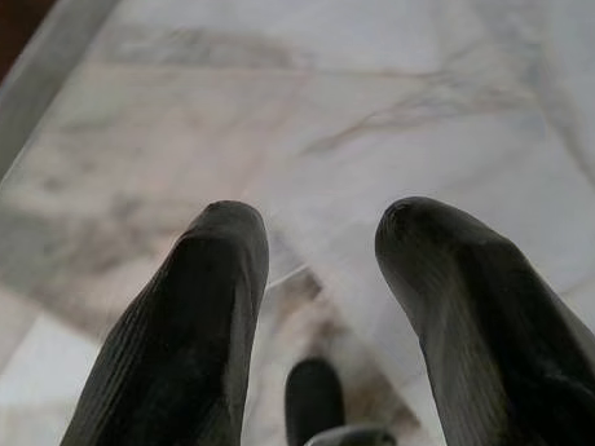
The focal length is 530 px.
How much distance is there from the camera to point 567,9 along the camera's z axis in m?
0.788

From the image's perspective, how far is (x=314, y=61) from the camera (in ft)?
2.481

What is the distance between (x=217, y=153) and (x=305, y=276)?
0.672 feet

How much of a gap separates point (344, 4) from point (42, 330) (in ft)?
2.065

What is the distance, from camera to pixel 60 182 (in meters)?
0.711

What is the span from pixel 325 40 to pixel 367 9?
8.6cm

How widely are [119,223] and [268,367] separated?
0.888 feet

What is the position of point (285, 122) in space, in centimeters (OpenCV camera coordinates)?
(-1.6, -13.9, 71.9)

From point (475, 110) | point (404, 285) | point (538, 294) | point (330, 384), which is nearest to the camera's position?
point (538, 294)

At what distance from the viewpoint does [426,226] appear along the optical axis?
0.284ft

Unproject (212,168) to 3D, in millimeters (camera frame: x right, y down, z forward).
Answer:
(-114, -73, 703)

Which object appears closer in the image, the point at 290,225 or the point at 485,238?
the point at 485,238

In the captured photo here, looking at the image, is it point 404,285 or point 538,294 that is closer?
point 538,294

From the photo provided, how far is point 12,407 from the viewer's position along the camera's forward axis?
66.4cm

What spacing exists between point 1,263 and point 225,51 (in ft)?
1.399

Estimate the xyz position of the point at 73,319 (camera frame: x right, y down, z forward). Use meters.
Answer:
(-0.287, 0.124, 0.676)

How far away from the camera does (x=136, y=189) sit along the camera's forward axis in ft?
2.307

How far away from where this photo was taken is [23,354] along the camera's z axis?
67.3 centimetres

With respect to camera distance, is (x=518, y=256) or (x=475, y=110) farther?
(x=475, y=110)

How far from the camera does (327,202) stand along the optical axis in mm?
685

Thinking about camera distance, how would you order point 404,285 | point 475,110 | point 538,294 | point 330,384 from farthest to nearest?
point 475,110 > point 330,384 > point 404,285 > point 538,294

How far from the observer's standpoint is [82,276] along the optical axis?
685 millimetres

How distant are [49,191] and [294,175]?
1.096ft
